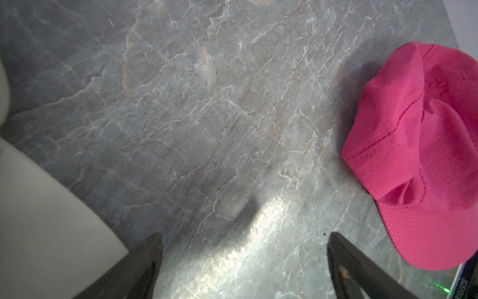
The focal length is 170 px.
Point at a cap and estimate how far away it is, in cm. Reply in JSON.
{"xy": [410, 154], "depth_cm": 12.9}
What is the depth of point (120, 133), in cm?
9.7
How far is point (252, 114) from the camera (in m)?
0.13
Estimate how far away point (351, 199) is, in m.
0.16
